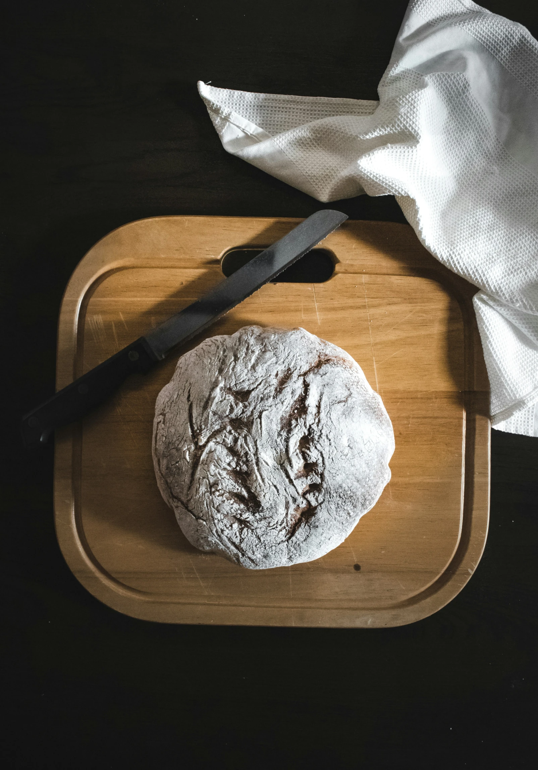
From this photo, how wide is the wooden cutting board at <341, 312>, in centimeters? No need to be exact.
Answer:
Best guess: 35 cm.
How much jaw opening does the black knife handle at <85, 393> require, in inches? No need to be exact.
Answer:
Just about 1 in.
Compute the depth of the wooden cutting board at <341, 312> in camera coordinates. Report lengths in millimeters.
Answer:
Its depth is about 464 mm.
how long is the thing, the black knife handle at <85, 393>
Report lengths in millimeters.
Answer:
around 127 mm
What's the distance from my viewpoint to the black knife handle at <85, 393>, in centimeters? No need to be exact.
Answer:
About 44 cm from the camera.
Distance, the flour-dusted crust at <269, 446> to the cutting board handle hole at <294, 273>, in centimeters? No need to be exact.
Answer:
I'd say 17 cm.
